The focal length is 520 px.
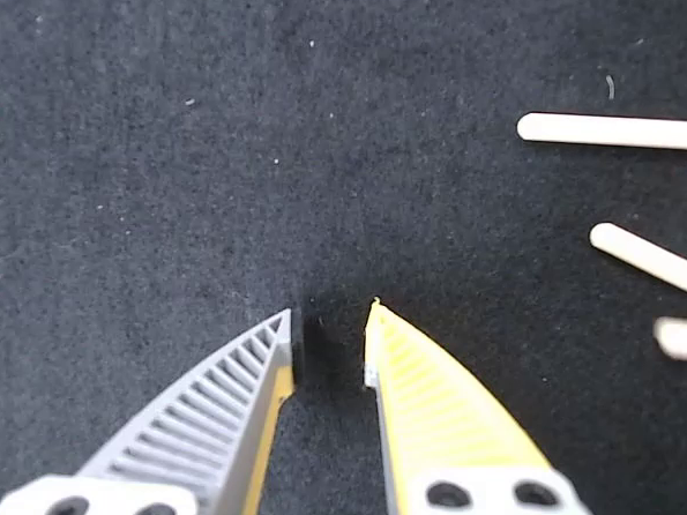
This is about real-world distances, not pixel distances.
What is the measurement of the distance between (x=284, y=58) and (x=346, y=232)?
4.2 centimetres

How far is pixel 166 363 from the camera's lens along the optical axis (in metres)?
0.129

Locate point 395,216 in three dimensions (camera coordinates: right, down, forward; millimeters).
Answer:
(12, -9, 121)

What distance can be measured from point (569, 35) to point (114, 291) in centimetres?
11.9

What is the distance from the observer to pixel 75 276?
12.8 cm

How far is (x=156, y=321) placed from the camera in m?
0.127

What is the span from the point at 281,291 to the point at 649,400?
0.283ft

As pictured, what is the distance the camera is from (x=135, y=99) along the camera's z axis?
122 millimetres

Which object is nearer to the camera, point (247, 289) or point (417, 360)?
point (417, 360)

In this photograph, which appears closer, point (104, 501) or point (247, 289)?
point (104, 501)

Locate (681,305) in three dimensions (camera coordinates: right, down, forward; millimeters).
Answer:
(74, 10, 118)

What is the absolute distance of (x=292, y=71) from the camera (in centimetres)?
11.9

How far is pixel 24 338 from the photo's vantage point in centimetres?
13.1

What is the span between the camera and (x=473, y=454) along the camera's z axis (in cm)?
7.8

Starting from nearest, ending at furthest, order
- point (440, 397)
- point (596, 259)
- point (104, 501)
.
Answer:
point (104, 501) < point (440, 397) < point (596, 259)

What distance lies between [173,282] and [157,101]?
4.3 centimetres

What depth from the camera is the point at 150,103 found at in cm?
12.2

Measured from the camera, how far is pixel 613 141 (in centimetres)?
11.5

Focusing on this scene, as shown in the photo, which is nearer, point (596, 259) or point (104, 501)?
point (104, 501)

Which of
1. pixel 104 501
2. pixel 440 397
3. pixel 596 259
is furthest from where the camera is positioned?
pixel 596 259

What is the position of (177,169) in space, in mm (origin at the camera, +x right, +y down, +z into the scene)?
(-39, -21, 123)

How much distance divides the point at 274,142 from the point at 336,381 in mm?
58
